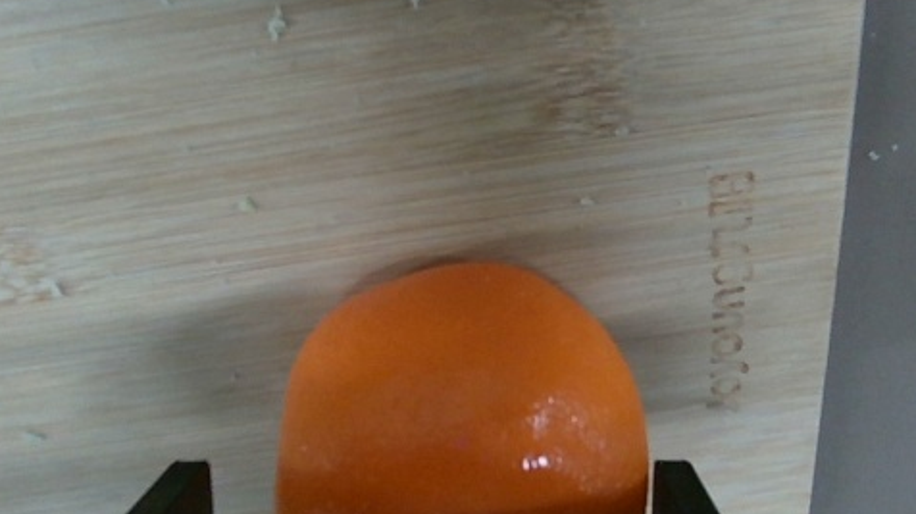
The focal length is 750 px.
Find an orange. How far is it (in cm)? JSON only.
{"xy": [460, 486], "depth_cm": 12.0}
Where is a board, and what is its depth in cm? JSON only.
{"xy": [516, 2], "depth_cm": 13.8}
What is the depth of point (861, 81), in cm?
16.5
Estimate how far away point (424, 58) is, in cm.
14.1
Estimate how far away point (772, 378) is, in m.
0.185
